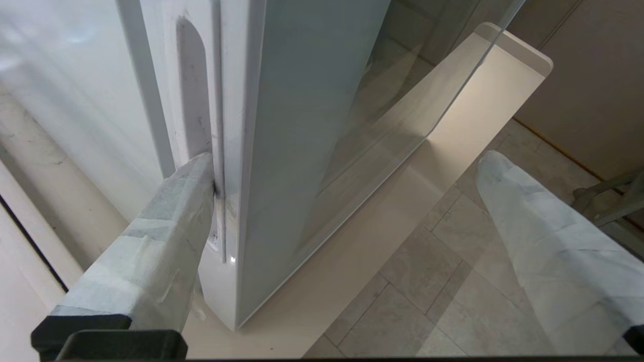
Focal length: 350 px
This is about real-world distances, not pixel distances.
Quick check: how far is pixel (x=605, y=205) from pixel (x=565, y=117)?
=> Approx. 1.7 ft.
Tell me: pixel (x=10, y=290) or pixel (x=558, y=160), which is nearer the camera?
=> Pixel (x=10, y=290).
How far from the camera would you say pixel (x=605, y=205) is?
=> Approx. 6.1 ft.
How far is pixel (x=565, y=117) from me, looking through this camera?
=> Approx. 6.4 ft.
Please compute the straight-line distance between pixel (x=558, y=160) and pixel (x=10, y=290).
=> Approx. 8.1 ft.
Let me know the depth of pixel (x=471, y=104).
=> Approx. 2.0 ft.
